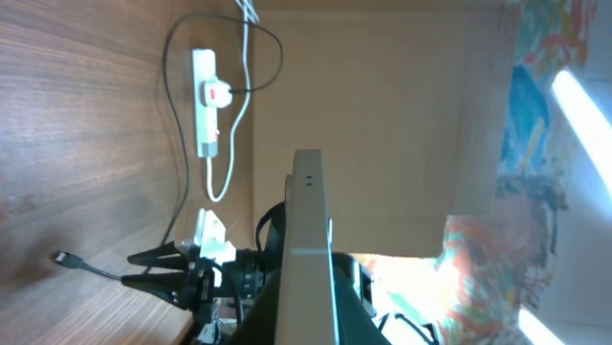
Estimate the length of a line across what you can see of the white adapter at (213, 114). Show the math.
Physical span ≈ 20.5 cm
Endpoints: (210, 50), (215, 155)
Span in pixels = √((215 − 210)² + (155 − 50)²) = 105 px
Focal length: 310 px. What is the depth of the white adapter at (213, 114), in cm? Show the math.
Distance = focal length × physical span / span in pixels = 310 × 20.5 / 105 = 60.5 cm
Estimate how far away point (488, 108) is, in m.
0.938
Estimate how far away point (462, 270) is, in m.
2.586
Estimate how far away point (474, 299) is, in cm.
263.4
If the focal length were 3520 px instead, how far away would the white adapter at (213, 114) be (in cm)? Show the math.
Distance = focal length × physical span / span in pixels = 3520 × 20.5 / 105 = 687.2 cm
